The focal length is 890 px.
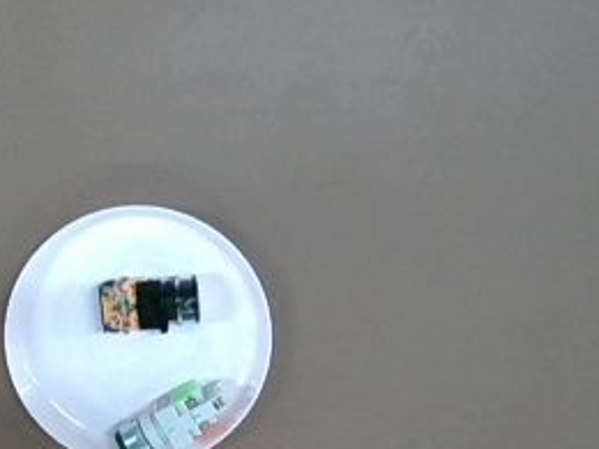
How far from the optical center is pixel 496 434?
66.4 cm

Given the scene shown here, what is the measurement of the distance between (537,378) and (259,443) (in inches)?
8.07

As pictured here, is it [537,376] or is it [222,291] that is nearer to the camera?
[222,291]

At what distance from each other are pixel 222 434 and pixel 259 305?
0.093 meters

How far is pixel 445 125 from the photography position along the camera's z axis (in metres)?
0.639

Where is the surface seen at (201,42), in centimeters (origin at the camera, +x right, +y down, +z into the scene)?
(-6.8, -12.4, 61.0)

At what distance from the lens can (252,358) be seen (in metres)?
0.626

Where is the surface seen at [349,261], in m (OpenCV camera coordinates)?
(0.033, 0.026, 0.638)

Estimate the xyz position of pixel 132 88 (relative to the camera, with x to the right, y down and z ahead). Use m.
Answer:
(-0.115, -0.093, 0.607)

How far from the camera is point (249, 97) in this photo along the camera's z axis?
618 mm

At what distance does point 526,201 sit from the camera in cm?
65.2

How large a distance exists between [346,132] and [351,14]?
0.080 m

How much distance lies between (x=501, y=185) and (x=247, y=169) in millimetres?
177

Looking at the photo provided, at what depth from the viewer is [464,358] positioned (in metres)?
0.655

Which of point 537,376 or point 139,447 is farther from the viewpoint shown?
point 537,376

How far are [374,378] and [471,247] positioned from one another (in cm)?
11.5

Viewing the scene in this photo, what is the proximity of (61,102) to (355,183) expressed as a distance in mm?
212

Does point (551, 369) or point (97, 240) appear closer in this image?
point (97, 240)

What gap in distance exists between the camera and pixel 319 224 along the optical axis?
2.076 ft

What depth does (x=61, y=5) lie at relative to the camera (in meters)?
0.595

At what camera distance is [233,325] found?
627 mm
